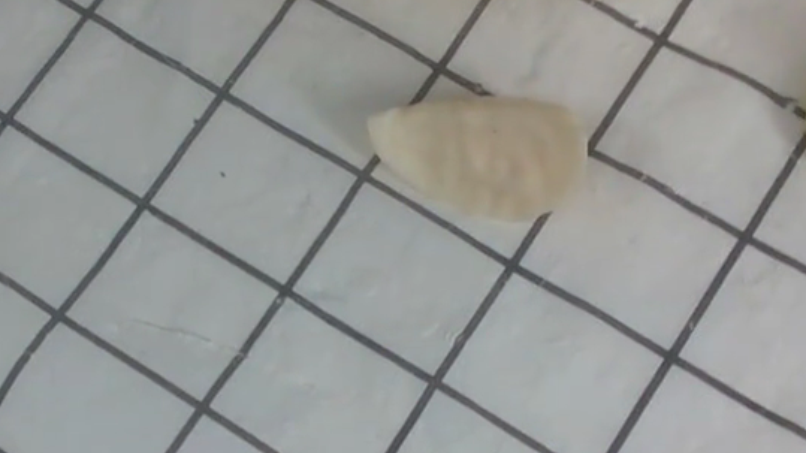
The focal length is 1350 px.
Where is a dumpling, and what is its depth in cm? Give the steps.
Pixel: (483, 154)
Edge pixels: (380, 158), (586, 158)
Apparent size = 586 − 380 = 206 px
Physical size ≈ 5.7 cm
Depth = focal length × physical size ÷ apparent size = 1350 × 5.7 ÷ 206 = 37.4 cm
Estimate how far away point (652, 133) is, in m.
0.38
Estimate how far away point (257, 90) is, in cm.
39.1
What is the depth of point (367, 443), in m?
0.36
